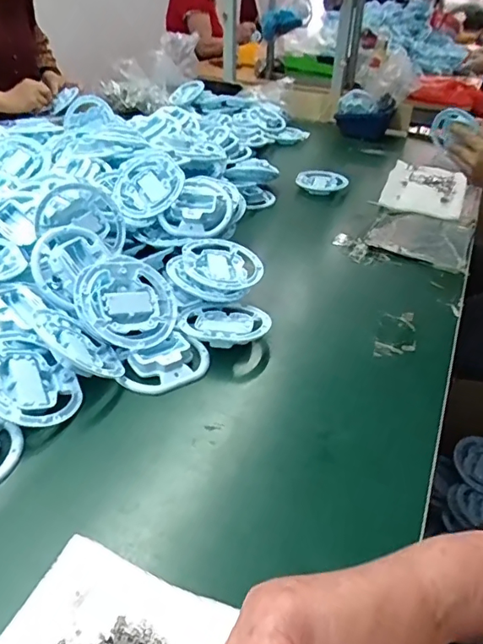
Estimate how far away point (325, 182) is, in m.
0.99
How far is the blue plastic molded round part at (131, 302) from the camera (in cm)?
56.1
